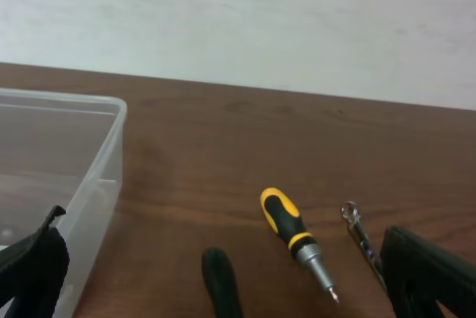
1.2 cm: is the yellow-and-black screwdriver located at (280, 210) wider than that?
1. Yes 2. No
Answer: 1
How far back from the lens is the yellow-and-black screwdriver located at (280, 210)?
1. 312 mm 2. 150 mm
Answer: 1
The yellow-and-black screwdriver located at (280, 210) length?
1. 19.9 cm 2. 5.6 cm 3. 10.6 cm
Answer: 3
